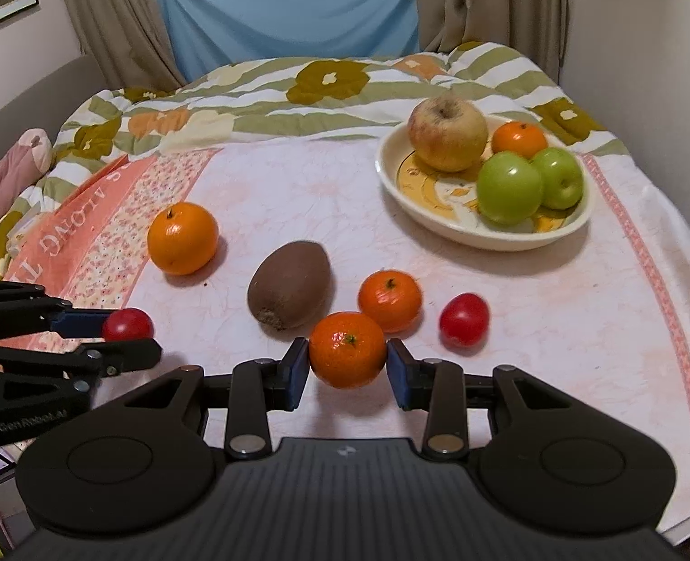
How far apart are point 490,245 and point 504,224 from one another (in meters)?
0.03

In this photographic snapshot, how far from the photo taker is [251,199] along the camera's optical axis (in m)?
0.31

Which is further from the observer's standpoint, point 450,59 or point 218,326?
point 450,59

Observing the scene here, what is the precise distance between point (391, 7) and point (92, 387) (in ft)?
5.22

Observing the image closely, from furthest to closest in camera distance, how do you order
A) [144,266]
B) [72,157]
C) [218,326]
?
[72,157]
[144,266]
[218,326]

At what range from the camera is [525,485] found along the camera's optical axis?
1.67 inches

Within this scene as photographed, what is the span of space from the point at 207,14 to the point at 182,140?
0.88 meters

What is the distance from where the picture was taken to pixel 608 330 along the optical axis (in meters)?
0.18

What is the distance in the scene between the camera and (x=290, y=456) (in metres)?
0.06

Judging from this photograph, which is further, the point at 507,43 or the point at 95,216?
the point at 507,43

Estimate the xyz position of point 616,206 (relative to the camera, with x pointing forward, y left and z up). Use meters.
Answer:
(0.254, -0.276, 0.071)

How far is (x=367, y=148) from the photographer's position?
0.34 metres

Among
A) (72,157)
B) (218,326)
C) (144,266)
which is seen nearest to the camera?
(218,326)

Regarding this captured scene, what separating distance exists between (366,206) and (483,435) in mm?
203

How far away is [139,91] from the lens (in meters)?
1.12

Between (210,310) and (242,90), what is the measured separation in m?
1.02

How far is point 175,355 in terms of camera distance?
0.21m

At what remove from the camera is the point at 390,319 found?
0.19m

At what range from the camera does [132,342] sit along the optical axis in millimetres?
151

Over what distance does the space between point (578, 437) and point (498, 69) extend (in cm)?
115.5

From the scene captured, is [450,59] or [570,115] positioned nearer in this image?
[570,115]

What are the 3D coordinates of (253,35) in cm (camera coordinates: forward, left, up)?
(119.1, 41.9, 110.7)

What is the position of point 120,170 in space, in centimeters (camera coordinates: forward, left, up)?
(38.6, 32.3, 15.4)
